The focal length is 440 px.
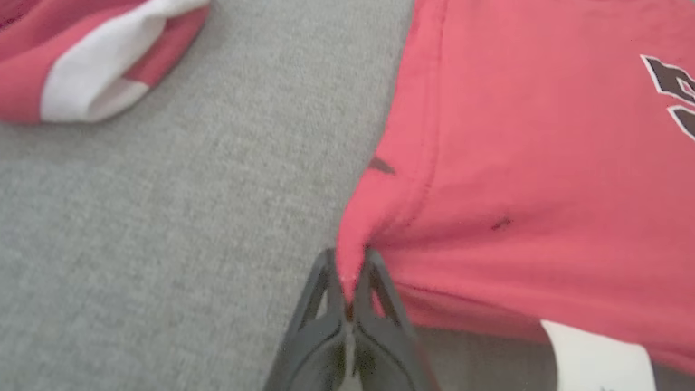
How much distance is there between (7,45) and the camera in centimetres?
13.4

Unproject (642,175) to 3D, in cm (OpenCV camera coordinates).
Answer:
(12.4, -0.9, 18.4)

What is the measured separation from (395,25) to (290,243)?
0.14 meters

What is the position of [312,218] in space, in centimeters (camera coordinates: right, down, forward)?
(-1.1, 0.7, 13.9)

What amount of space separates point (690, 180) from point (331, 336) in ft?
0.64

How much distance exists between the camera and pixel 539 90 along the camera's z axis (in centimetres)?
20.8

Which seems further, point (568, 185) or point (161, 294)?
point (568, 185)

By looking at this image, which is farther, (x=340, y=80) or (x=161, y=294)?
(x=340, y=80)

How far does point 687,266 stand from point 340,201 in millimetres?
125

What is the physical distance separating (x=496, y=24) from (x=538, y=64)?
0.03m

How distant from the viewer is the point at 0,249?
0.373 feet

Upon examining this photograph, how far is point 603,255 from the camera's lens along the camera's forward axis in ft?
0.48

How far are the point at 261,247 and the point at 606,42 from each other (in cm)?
24.8

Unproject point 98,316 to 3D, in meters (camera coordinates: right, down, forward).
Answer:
(-0.063, 0.031, 0.110)

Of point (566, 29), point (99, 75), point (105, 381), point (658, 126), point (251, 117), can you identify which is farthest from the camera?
point (566, 29)

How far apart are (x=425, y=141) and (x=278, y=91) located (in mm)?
58

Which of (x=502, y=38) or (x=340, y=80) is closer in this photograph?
(x=340, y=80)

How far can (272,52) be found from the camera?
184 mm

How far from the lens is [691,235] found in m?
0.16

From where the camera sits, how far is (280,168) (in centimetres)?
14.8

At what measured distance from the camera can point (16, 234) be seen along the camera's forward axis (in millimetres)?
117

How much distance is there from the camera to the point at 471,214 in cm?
13.9

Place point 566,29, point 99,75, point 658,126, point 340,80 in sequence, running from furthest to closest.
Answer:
point 566,29, point 658,126, point 340,80, point 99,75
